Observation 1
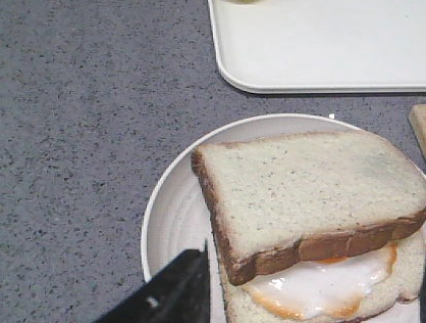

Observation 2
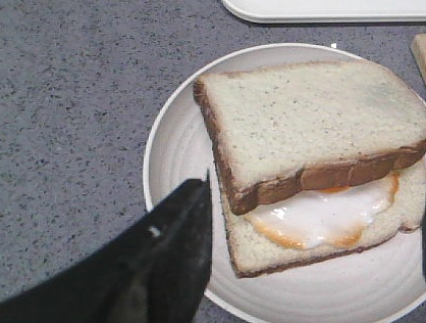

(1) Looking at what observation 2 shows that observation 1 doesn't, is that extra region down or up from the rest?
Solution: down
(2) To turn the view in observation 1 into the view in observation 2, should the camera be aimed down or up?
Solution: down
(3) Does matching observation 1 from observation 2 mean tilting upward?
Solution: yes
